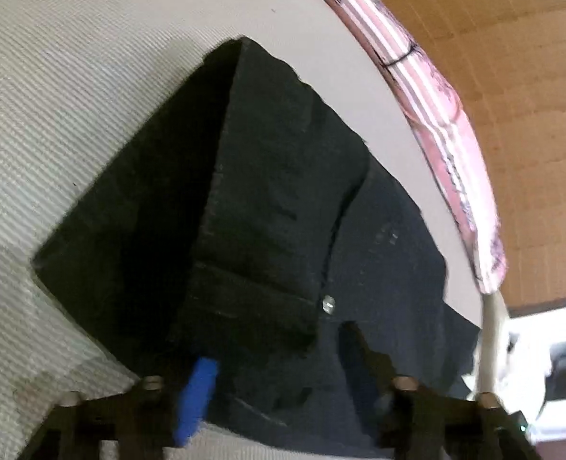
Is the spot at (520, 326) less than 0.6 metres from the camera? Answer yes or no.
no
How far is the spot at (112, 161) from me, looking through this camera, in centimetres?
Roughly 12.3 centimetres from the viewpoint.
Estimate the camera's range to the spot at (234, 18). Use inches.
8.2 inches.
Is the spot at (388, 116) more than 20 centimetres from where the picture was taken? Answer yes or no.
yes
